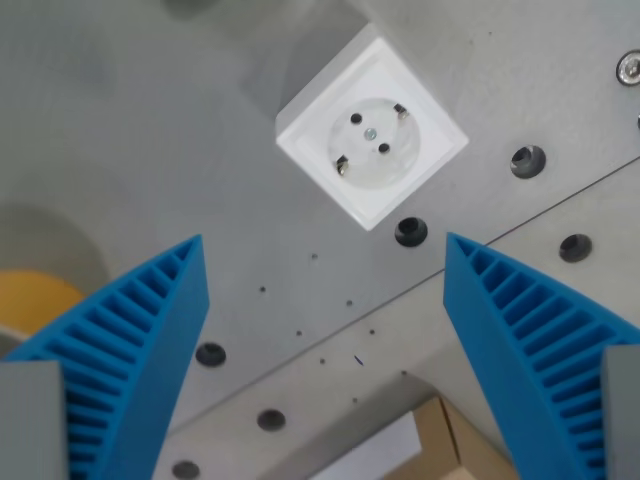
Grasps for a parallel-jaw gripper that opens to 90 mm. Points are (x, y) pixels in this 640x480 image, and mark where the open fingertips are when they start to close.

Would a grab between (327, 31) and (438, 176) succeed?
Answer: Yes

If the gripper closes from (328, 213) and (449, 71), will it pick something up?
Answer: Yes

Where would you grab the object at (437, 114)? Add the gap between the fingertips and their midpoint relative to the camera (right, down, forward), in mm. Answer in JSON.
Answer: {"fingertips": [[302, 185], [437, 62]], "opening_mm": 85, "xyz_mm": [21, -57, 286]}

